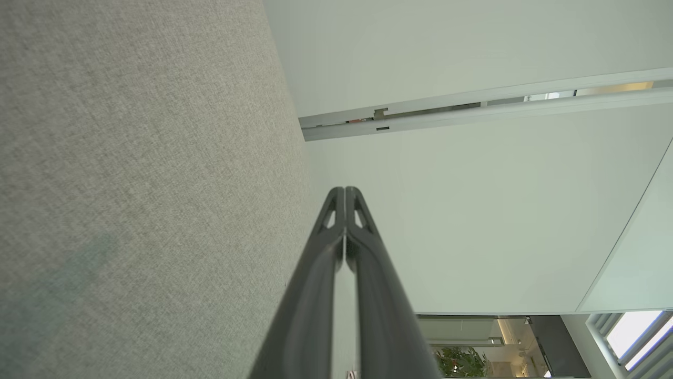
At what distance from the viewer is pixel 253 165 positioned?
250 millimetres

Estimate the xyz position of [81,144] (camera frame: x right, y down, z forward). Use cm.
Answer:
(-12.1, -1.7, 11.4)

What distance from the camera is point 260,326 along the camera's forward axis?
0.239 m

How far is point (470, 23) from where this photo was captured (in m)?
0.543

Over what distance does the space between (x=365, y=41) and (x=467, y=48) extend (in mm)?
232

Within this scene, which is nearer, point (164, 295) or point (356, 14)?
point (164, 295)

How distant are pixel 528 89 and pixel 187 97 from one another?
71.8 cm

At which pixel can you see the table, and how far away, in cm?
(132, 184), 13.7 cm

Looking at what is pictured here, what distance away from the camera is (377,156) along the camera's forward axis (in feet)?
2.449

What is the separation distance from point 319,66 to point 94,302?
615mm

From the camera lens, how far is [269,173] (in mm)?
279

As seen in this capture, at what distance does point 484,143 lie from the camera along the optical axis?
26.68 inches

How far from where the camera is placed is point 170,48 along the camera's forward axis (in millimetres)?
166

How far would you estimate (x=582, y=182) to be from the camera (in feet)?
2.276

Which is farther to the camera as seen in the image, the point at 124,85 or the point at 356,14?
the point at 356,14

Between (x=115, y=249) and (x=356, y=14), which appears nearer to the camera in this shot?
(x=115, y=249)

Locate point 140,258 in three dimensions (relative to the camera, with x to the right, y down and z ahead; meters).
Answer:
(-0.110, 0.044, 0.138)

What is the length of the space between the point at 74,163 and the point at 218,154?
97 mm
